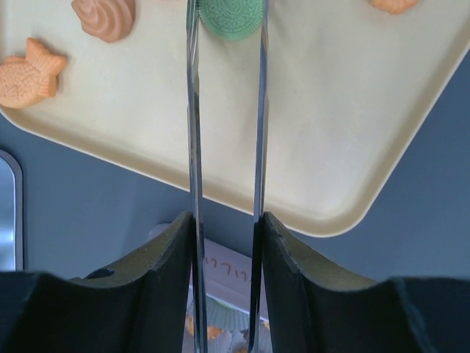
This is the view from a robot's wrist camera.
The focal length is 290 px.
- Keeping the orange fish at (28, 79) where it is, which way must the green disc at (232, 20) be moved to reach it, right or left?
- Left
- From the camera's view, compared with the green disc, is the brown swirl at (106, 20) right or left?
- Left
- Does the green disc need to move down or up in the image so that it reaches the orange fish?
- Down
- In the camera image, is the brown swirl up or down from the orange fish?
- Up
